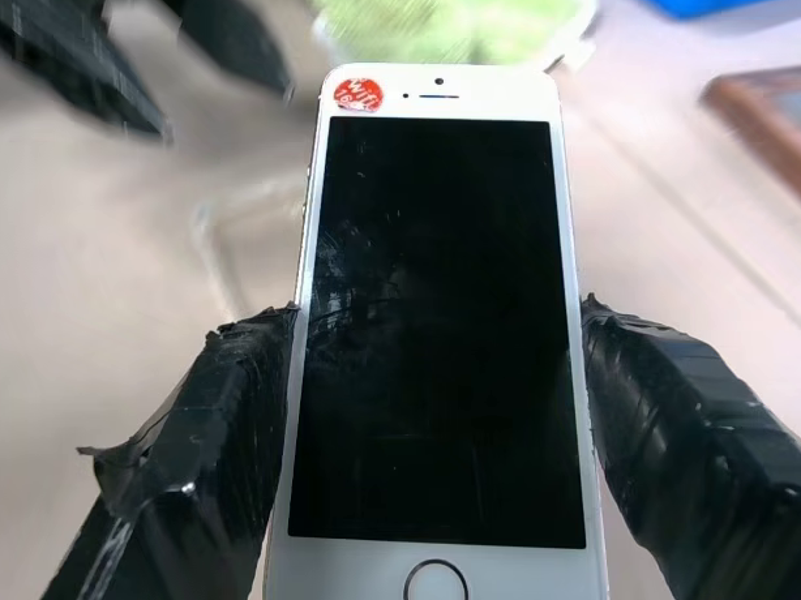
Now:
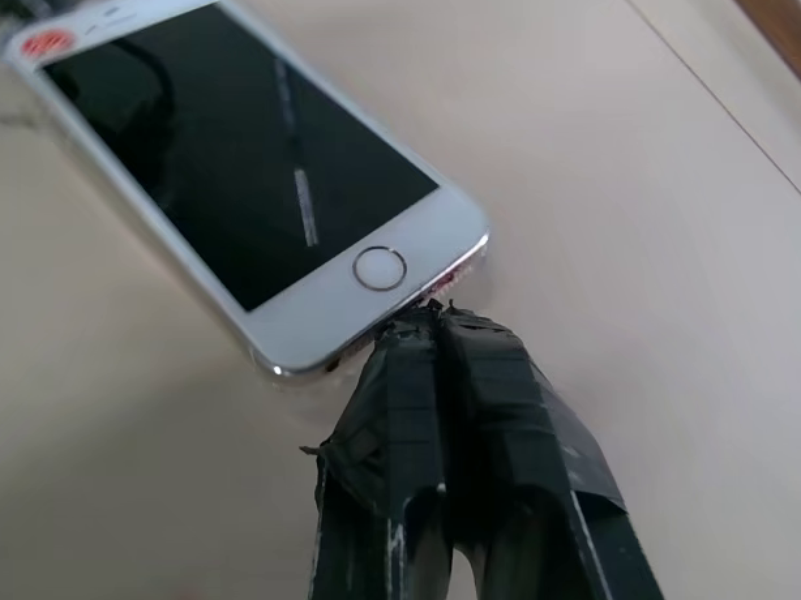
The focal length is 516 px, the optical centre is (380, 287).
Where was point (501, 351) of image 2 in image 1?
on the gripper
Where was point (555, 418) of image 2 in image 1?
on the gripper
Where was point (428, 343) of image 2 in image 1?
on the gripper
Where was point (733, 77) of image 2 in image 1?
out of view
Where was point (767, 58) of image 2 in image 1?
out of view
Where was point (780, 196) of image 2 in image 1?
out of view
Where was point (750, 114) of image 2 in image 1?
out of view
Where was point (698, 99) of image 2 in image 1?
out of view
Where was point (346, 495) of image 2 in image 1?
on the gripper
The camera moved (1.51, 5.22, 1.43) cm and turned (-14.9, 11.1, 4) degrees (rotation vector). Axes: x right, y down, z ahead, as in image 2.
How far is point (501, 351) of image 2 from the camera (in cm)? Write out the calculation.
Match in image 1: it moves with the camera, so can't triangulate
Depth by eye ≈ 7.3 cm
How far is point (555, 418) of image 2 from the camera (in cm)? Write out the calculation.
Match in image 1: it moves with the camera, so can't triangulate
Depth by eye ≈ 6.3 cm
